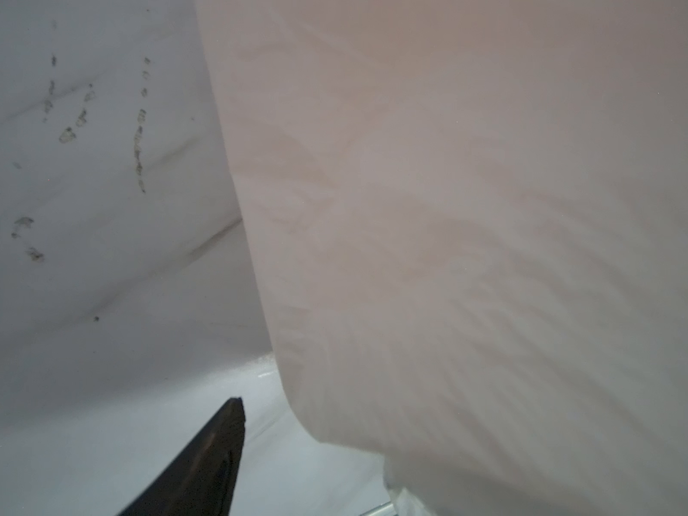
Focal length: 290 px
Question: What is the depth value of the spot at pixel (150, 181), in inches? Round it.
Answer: 5

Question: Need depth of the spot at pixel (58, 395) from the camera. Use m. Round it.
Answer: 0.11

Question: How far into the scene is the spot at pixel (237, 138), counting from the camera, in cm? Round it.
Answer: 13

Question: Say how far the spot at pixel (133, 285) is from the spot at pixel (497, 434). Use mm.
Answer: 159

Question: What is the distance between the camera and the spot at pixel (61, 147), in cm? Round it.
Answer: 11

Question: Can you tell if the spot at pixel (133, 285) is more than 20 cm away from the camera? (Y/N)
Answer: N

